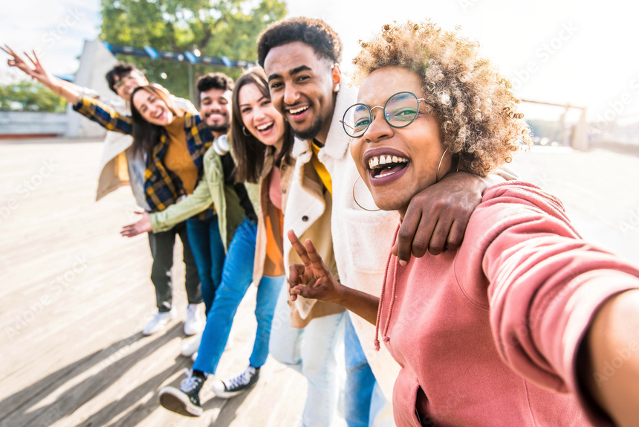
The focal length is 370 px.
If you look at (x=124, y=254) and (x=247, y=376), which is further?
(x=124, y=254)

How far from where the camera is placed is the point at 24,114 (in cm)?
1465

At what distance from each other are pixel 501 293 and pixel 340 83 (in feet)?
5.39

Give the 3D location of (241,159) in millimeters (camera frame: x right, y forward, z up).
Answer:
(-490, 2314, 340)

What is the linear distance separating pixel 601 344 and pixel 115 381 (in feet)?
9.38

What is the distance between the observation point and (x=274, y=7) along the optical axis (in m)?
20.6

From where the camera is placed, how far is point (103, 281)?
375 cm

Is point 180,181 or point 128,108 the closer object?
point 180,181

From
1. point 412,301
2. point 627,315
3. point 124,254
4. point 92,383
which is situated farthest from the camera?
point 124,254

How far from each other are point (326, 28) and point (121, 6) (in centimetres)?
2233

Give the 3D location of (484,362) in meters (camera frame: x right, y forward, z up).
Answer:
(0.36, 0.79, -0.32)

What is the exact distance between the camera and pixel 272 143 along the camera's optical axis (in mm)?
2126

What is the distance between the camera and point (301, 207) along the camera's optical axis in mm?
1808

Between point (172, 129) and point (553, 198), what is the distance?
9.25ft

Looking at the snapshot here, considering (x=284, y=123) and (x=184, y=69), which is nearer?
(x=284, y=123)

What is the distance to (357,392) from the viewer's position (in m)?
1.81

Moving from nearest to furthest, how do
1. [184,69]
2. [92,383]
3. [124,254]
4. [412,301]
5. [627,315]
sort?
[627,315], [412,301], [92,383], [124,254], [184,69]

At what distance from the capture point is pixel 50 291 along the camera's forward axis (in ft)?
11.5

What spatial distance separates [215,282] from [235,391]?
2.79ft

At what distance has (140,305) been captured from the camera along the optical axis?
11.2 ft

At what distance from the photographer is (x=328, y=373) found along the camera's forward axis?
189cm

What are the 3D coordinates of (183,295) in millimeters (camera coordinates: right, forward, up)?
(-1329, 3643, -802)

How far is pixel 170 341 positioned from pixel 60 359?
72cm
